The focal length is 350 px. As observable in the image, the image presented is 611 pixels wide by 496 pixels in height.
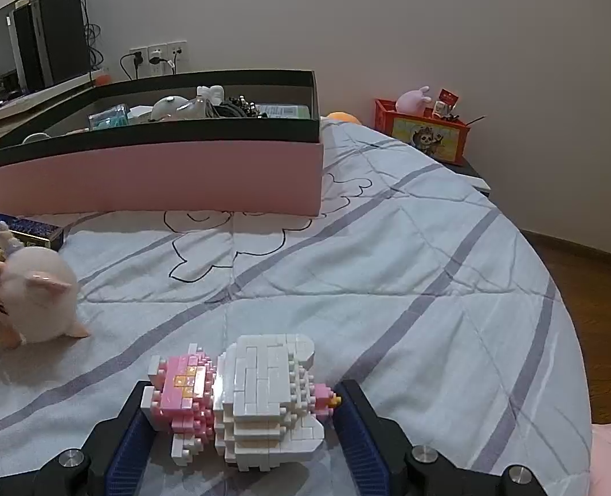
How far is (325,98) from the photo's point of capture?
129.4 cm

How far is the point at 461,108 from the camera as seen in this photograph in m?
1.278

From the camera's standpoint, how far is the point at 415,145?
3.848 ft

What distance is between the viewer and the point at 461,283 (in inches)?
6.47

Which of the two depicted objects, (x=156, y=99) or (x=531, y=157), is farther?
(x=531, y=157)

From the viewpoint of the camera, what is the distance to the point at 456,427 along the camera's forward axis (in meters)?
0.101

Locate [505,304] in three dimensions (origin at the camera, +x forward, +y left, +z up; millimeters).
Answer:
(155, -101, -24)

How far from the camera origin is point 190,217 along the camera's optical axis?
201 millimetres

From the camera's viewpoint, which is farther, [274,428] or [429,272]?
[429,272]

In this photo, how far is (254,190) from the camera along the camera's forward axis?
20.2 cm

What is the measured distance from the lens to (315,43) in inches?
46.02

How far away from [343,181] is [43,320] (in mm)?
202

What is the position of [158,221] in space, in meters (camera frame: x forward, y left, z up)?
(0.196, 0.086, 0.017)

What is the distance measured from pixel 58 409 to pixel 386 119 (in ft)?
3.993

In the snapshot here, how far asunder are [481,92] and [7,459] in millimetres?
1603

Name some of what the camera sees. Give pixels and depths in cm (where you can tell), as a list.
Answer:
- pink-sided storage box (147, 176): 19.6 cm
- pale doll (32, 296): 10.4 cm
- bed (422, 279): 16.4 cm
- blue box (16, 227)

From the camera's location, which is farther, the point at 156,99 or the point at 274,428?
the point at 156,99

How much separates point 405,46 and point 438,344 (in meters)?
1.354
